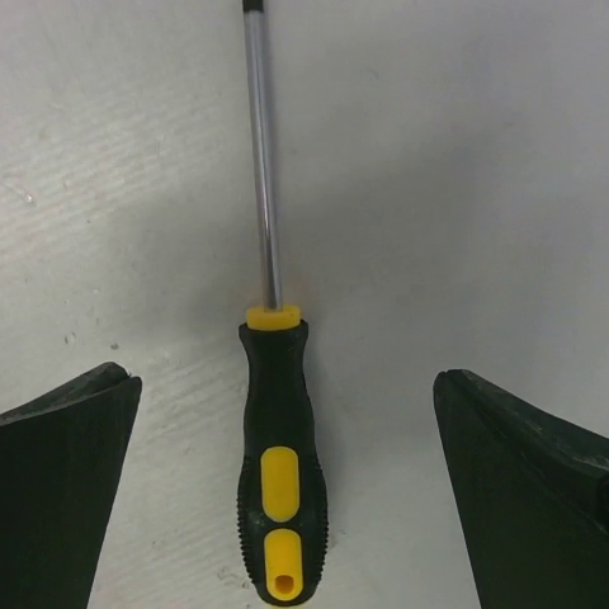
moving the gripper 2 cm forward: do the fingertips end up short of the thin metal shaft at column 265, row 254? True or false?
true

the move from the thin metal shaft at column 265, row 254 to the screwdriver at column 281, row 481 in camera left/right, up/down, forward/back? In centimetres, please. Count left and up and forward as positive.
(-0.5, -7.1, -0.3)

